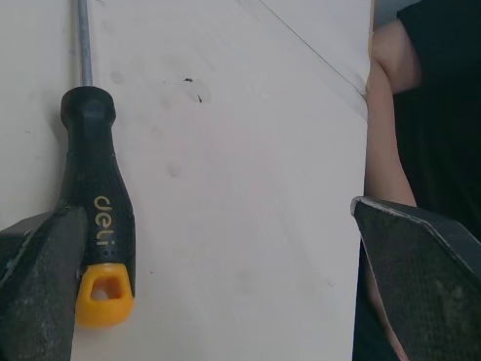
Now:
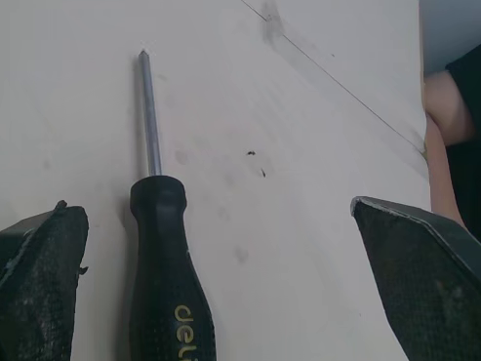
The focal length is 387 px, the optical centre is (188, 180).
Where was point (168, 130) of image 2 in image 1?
[103, 51]
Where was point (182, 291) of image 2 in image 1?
[104, 185]
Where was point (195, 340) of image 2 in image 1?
[113, 225]
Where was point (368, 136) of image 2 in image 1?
[310, 74]
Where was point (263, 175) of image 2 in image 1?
[200, 101]
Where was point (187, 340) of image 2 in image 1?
[105, 224]
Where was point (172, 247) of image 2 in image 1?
[96, 149]
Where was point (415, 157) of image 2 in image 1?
[355, 98]
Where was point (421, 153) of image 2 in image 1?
[362, 95]
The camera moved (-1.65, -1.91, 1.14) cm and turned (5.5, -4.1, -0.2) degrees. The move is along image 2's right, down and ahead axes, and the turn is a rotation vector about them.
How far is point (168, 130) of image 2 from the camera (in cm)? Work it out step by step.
Match in image 1: (103, 51)
Lens distortion: small
Without the rotation = (103, 51) rotated by (-5.5, 4.1, 0.2) degrees = (134, 92)
Shift in y = 92 - 130 = -38 px
Pixels from centre = 92 - 180 = -88 px
Depth = (focal length × move down - pixels from centre × move ahead) / shift = (387 × (-1.91) - (-88) × 1.14) / (-38) = (-739.17 - (-100.32)) / (-38) = -638.85 / (-38) = 16.8 cm
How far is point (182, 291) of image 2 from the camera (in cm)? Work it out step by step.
Match in image 1: (104, 185)
Lens distortion: small
Without the rotation = (104, 185) rotated by (-5.5, 4.1, 0.2) degrees = (132, 222)
Shift in y = 222 - 291 = -69 px
Pixels from centre = 222 - 180 = 42 px
Depth = (focal length × move down - pixels from centre × move ahead) / shift = (387 × (-1.91) - 42 × 1.14) / (-69) = (-739.17 - 47.88) / (-69) = -787.05 / (-69) = 11.4 cm
